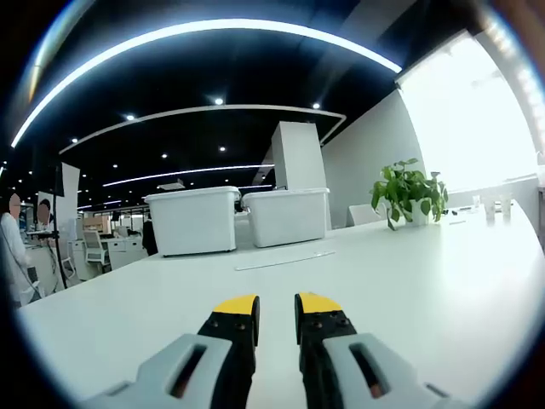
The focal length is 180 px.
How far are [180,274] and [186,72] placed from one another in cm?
265.3

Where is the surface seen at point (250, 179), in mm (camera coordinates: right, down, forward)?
(-912, -951, 5854)

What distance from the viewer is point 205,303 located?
23.9 centimetres

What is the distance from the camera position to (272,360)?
113 millimetres

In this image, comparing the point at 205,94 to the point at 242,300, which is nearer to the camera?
the point at 242,300

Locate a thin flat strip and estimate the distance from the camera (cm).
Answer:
(285, 260), 49.8 cm

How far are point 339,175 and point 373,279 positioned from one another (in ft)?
13.015

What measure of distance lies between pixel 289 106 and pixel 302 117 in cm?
56.6

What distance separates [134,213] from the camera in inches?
178.47

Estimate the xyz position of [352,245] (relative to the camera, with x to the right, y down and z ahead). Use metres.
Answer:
(0.253, 0.128, 0.564)

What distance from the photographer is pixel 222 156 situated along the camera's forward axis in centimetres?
451.2

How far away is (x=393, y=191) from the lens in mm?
674

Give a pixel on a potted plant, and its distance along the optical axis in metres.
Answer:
(409, 192), 0.636 metres

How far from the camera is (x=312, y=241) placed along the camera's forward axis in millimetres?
805

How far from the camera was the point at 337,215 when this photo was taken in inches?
160.57

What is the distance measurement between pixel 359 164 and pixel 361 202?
2.453 feet

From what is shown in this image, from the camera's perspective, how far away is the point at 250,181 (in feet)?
19.358

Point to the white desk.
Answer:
(409,281)

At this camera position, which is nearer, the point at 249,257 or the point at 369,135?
the point at 249,257

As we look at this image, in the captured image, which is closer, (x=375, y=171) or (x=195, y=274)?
(x=195, y=274)
